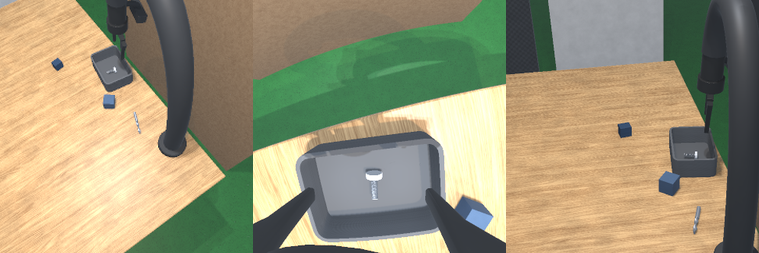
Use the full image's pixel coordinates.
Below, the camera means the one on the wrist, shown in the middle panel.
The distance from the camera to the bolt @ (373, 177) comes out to 0.227 m.
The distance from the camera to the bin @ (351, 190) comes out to 0.250 m.
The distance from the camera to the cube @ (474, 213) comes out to 0.213 m.
